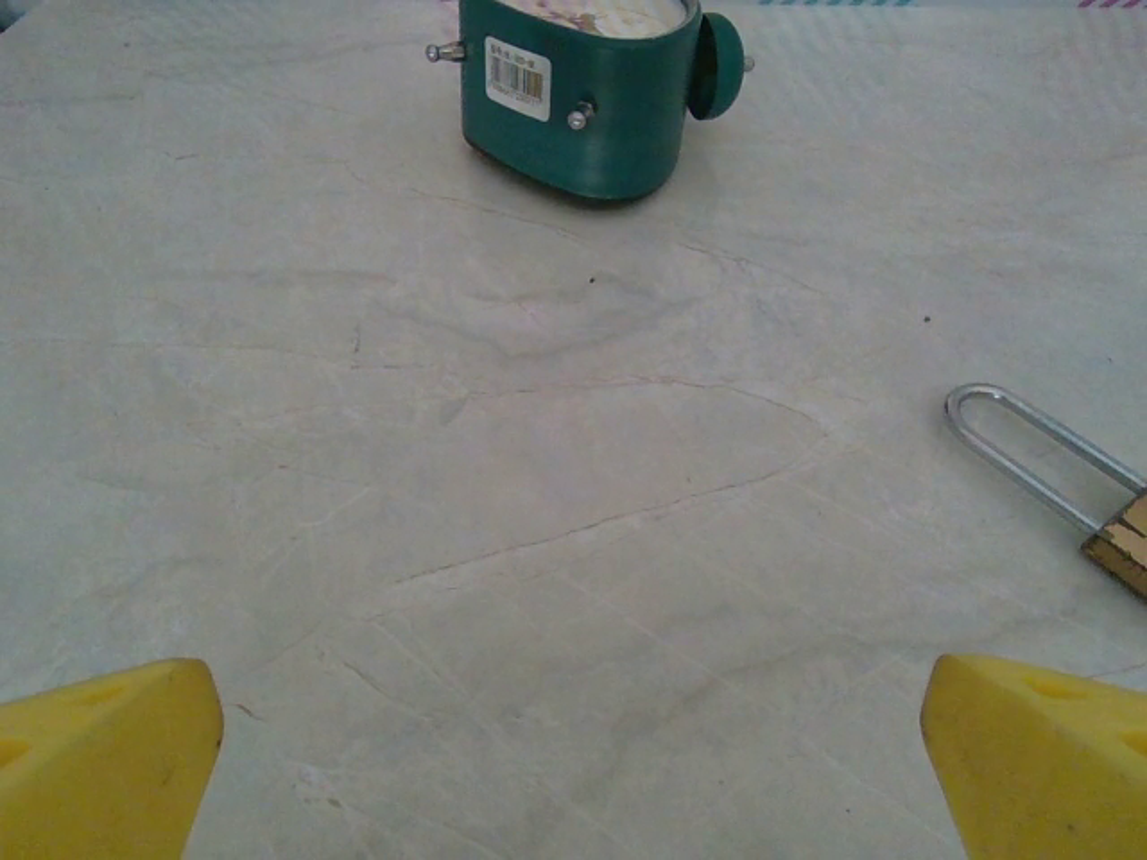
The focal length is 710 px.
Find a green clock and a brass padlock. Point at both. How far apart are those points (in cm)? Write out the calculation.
Green clock: at (579, 88), depth ≈ 22.1 cm
Brass padlock: at (1117, 545), depth ≈ 15.8 cm
Offset in the image plane ≈ 18.0 cm
Depth offset = 22.1 − 15.8 = 6.3 cm
Distance = √(offset in the image plane² + depth offset²) = √(18.0² + 6.3²) = 19.1 cm
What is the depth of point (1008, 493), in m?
0.178
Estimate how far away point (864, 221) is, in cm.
25.1
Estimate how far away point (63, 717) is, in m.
0.073
